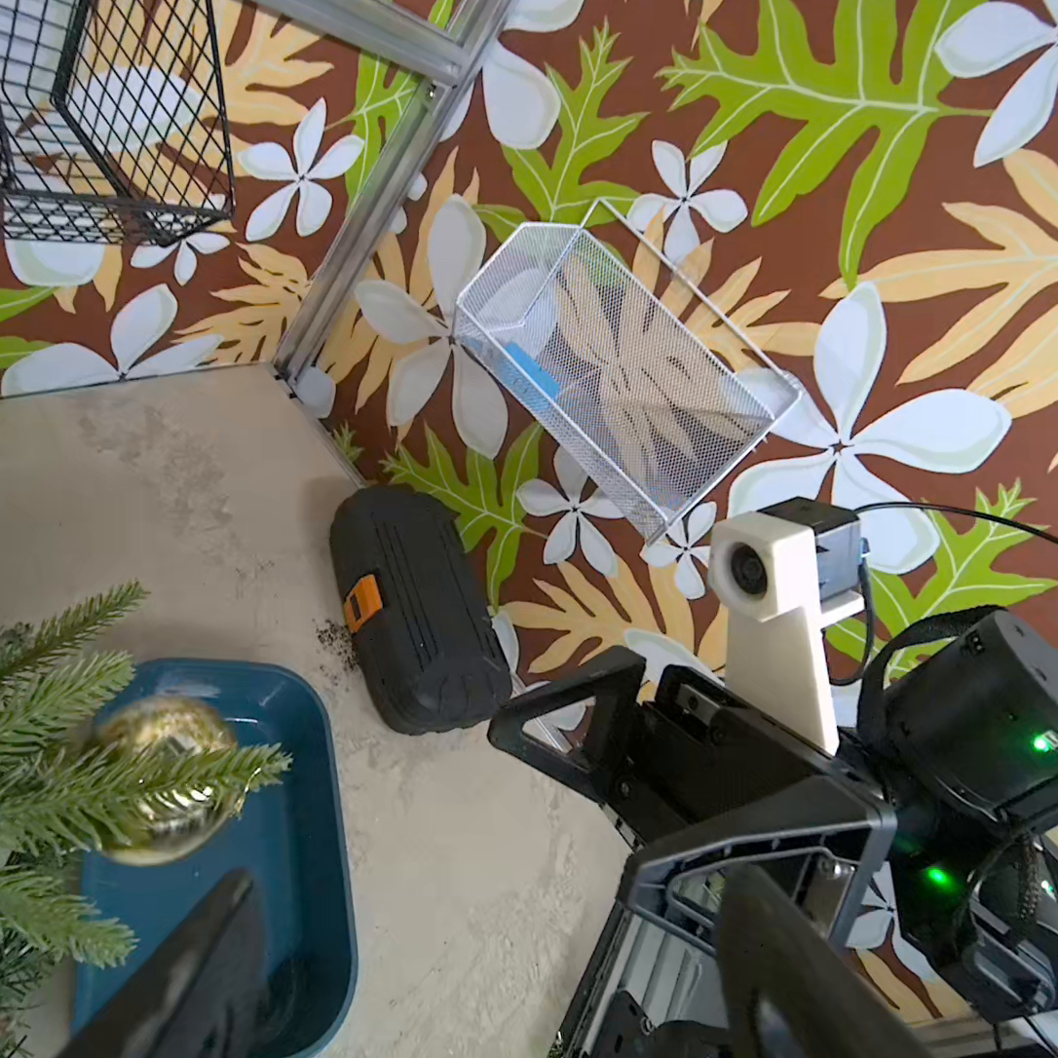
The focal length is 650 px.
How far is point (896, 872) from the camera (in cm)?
29.0
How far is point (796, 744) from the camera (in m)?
0.239
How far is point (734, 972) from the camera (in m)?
0.093
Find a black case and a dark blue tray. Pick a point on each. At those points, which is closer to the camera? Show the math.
Black case: pixel (436, 673), depth ≈ 61.7 cm
Dark blue tray: pixel (281, 840), depth ≈ 50.9 cm
Depths: 50.9 < 61.7
Closer to the camera: dark blue tray
